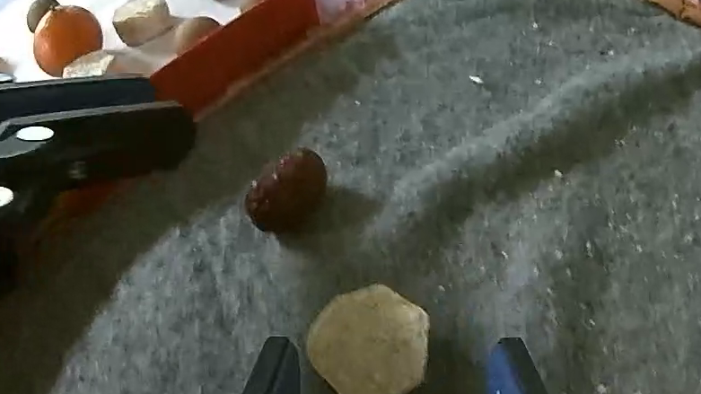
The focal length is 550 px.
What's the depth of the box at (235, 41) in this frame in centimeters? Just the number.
19.5
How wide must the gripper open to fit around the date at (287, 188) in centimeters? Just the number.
2.0
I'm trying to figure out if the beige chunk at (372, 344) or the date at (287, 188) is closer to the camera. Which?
beige chunk
